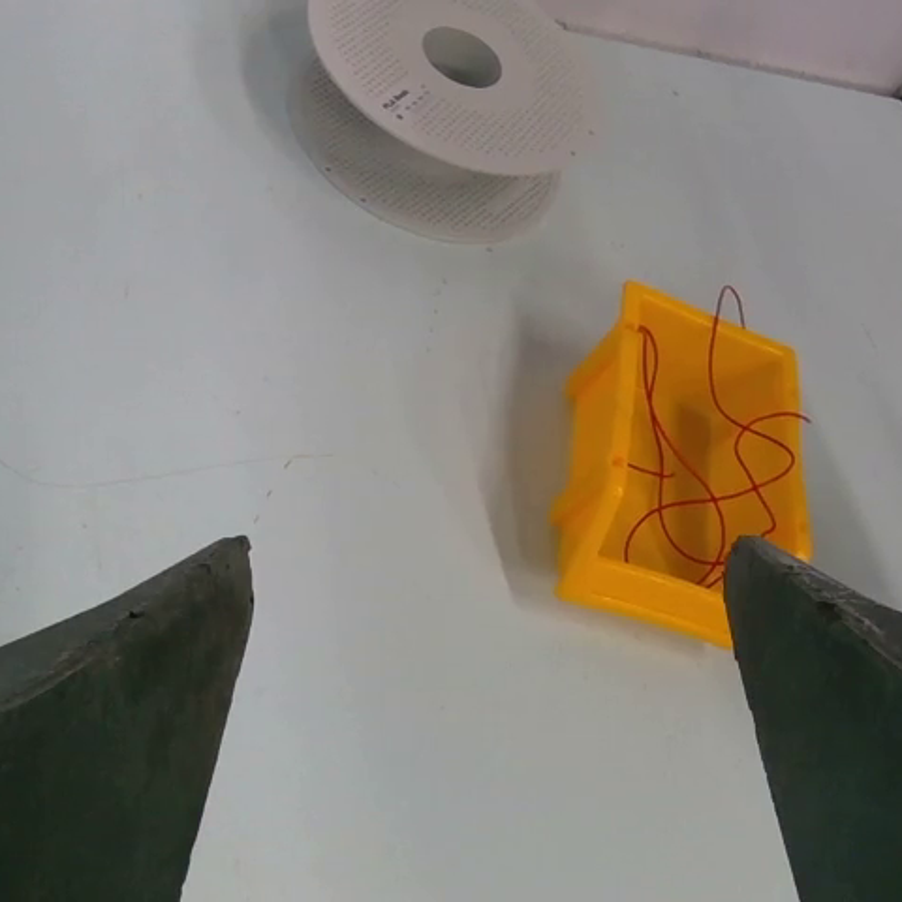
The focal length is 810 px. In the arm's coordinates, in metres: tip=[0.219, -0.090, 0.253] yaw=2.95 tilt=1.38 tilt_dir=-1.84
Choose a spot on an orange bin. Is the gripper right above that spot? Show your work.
Orange bin: at (653, 587)
Spot straight below the gripper: (286, 750)
Gap right in the image ≈ 0.169 m
Gap up in the image ≈ 0.083 m
Image right, in the arm's axes = (cos(yaw), sin(yaw)) = (cos(2.95), sin(2.95)) = (-0.982, 0.190)
Image up, in the arm's axes = (-sin(yaw), cos(yaw)) = (-0.190, -0.982)
Move = gap right * image right + gap up * image up = 0.169 * (-0.982, 0.190) + 0.083 * (-0.190, -0.982) = (-0.182, -0.049) m
New position = tip + move = (0.219, -0.090) + (-0.182, -0.049) = (0.037, -0.139) m
Length of the move = sqrt((-0.182)^2 + (-0.049)^2) = 0.188 m
Lined up (within 0.02 m)? 0.188 >= 0.02, so no
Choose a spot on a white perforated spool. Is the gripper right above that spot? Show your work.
White perforated spool: at (453, 205)
Spot straight below the gripper: (286, 750)
Gap right in the image ≈ 0.069 m
Gap up in the image ≈ 0.351 m
Image right, in the arm's axes = (cos(yaw), sin(yaw)) = (cos(2.95), sin(2.95)) = (-0.982, 0.190)
Image up, in the arm's axes = (-sin(yaw), cos(yaw)) = (-0.190, -0.982)
Move = gap right * image right + gap up * image up = 0.069 * (-0.982, 0.190) + 0.351 * (-0.190, -0.982) = (-0.134, -0.332) m
New position = tip + move = (0.219, -0.090) + (-0.134, -0.332) = (0.085, -0.422) m
Length of the move = sqrt((-0.134)^2 + (-0.332)^2) = 0.358 m
Lined up (within 0.02 m)? 0.358 >= 0.02, so no
